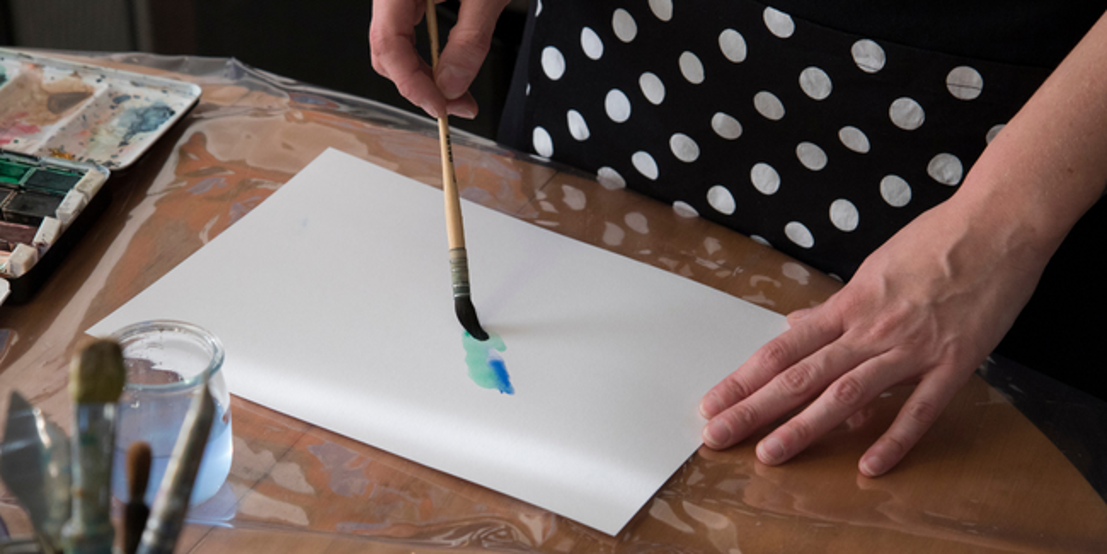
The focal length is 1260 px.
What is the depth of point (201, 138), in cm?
75.6
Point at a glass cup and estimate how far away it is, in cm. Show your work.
Location: (169, 401)
Edges: (166, 321), (193, 505)
Span in pixels = sqrt((193 - 166)**2 + (505 - 321)**2) = 186 px
True span ~ 8.0 cm
Distance = focal length * true span / span in pixels = 1260 * 8.0 / 186 = 54.2 cm
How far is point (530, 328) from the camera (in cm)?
63.7
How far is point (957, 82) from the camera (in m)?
0.645
